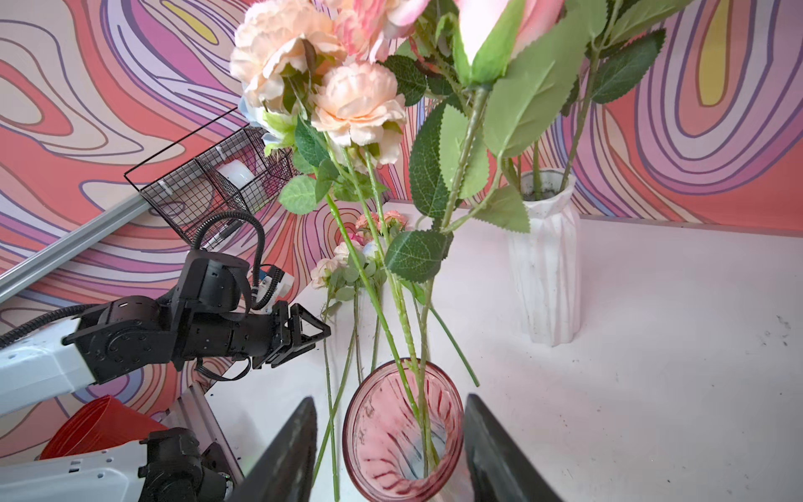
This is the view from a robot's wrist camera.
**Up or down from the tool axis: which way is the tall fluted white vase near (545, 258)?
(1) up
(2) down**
(2) down

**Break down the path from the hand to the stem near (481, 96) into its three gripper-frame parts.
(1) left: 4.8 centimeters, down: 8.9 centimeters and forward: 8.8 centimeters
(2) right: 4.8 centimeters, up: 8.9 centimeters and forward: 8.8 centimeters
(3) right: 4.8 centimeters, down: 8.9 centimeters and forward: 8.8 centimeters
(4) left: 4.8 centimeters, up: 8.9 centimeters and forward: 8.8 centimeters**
(2) right: 4.8 centimeters, up: 8.9 centimeters and forward: 8.8 centimeters

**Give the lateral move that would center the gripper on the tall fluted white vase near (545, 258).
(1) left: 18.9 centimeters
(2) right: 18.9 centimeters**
(2) right: 18.9 centimeters

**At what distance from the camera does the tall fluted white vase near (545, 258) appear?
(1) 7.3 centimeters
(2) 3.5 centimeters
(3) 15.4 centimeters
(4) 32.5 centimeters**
(4) 32.5 centimeters

